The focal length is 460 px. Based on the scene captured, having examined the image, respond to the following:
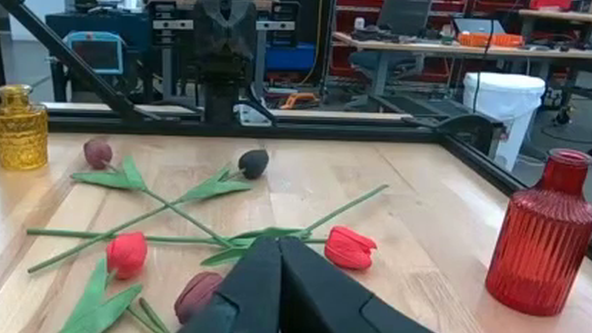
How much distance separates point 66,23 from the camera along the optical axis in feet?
8.164

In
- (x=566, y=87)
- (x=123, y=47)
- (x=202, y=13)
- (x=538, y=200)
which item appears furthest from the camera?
(x=566, y=87)

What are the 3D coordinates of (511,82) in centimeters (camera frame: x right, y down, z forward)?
(125.2, -49.7, 291.5)

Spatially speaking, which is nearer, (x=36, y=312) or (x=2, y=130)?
(x=36, y=312)

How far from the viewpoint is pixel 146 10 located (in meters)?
2.632

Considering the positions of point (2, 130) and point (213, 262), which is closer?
point (213, 262)

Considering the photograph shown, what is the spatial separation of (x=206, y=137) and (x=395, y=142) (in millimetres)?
312

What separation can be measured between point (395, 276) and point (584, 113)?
471.7 cm

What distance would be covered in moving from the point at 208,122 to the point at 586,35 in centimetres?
403.0

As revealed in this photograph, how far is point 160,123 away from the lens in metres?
0.726

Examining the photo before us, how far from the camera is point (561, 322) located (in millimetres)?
387

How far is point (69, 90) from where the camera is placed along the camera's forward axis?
2704 mm

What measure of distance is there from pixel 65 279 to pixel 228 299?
35.1 cm

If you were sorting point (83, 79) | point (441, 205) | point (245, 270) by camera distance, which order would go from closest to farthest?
point (245, 270) < point (441, 205) < point (83, 79)

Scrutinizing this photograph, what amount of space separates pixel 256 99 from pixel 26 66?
4.479 metres

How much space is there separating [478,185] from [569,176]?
0.285 metres

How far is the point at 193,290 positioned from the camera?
331 millimetres

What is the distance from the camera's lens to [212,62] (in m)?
0.687

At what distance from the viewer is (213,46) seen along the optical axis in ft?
1.774

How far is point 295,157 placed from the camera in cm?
68.6

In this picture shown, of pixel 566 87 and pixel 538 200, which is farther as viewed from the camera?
pixel 566 87

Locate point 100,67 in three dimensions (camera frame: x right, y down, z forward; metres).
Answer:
(-1.131, -0.573, 2.561)

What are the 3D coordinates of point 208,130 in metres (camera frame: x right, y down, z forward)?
(-0.144, -0.058, 0.741)
